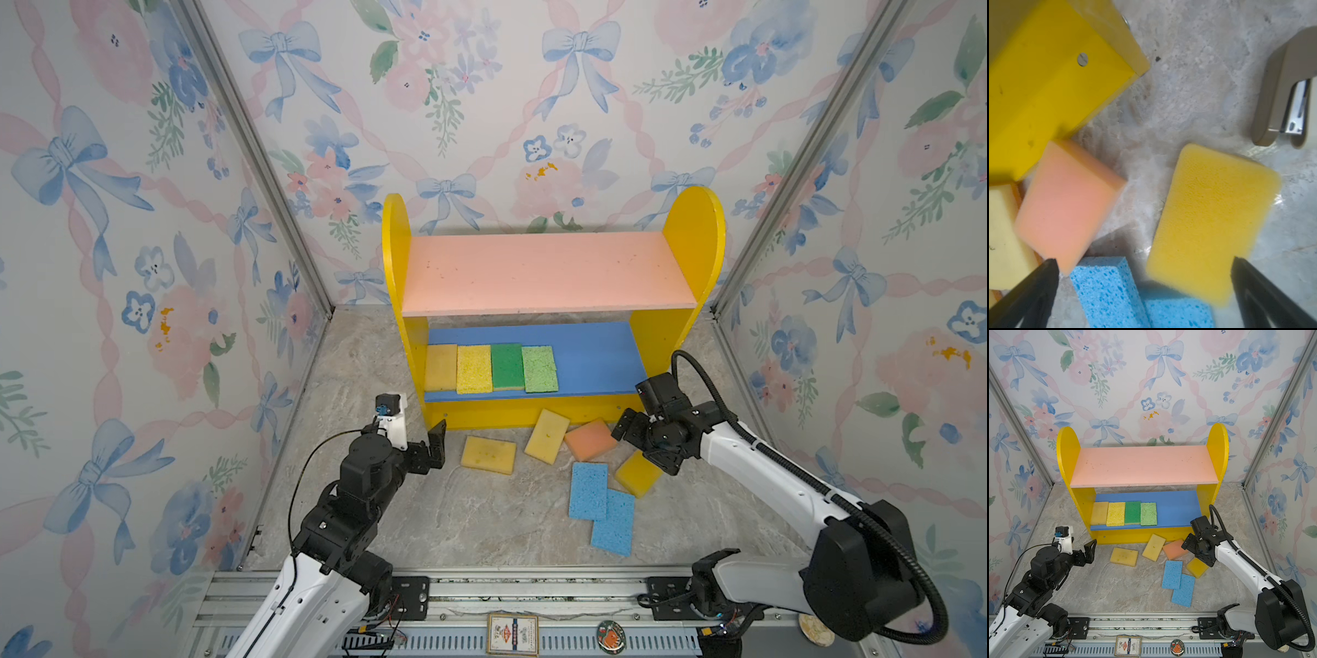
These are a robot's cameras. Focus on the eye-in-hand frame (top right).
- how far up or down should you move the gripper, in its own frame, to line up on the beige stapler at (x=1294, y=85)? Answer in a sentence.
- In the gripper frame, the vertical correction needed to align with the beige stapler at (x=1294, y=85) is 78 millimetres up.
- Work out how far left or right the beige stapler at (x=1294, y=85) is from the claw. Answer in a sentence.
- Seen from the wrist camera, the beige stapler at (x=1294, y=85) is offset from the fingertips by 93 millimetres right.
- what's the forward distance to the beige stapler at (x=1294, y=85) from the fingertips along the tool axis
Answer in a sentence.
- Counting only the direction the gripper points, the beige stapler at (x=1294, y=85) is ahead of the jaw tips by 57 millimetres.
